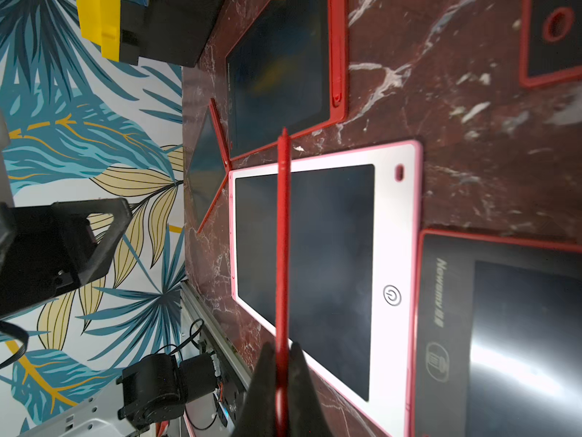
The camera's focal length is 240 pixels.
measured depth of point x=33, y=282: 16.8 centimetres
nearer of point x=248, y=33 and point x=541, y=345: Point x=541, y=345
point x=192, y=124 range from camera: 52.4 centimetres
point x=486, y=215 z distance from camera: 13.0 centimetres
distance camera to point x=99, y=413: 33.4 centimetres
